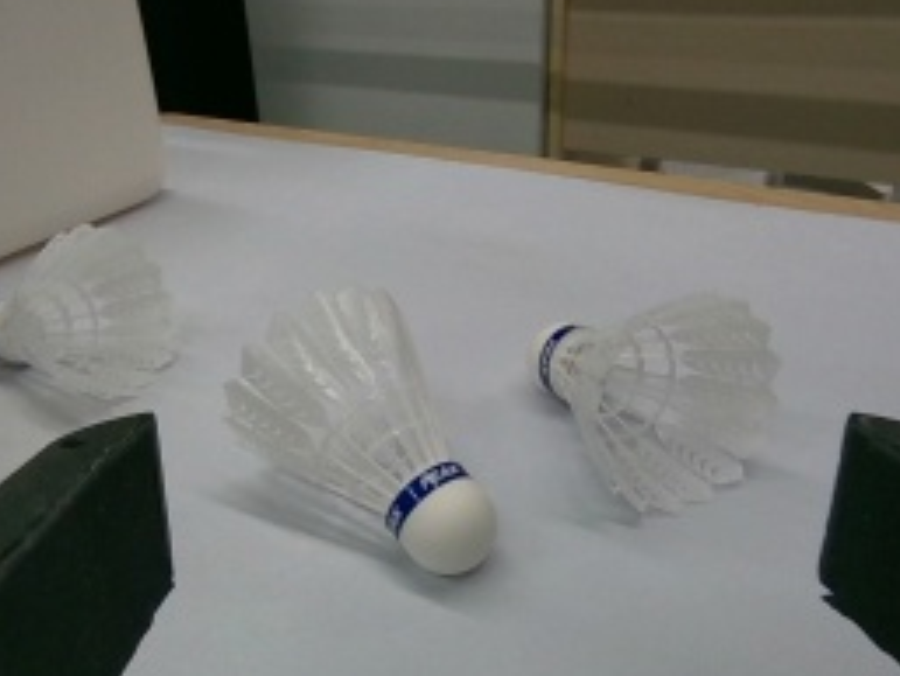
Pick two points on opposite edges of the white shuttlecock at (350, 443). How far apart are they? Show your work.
True size: about 6.9 cm
Edge pixels: (289, 316), (399, 544)
Apparent size = sqrt((399 - 289)^2 + (544 - 316)^2) = 253 px
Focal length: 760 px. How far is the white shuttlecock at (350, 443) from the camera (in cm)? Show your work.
Distance = focal length * true size / apparent size = 760 * 6.9 / 253 = 20.7 cm
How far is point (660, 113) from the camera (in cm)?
141.5
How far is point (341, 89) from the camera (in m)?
1.683
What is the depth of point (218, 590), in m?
0.200
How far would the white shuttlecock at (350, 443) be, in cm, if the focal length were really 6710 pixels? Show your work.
Distance = focal length * true size / apparent size = 6710 * 6.9 / 253 = 183.0 cm
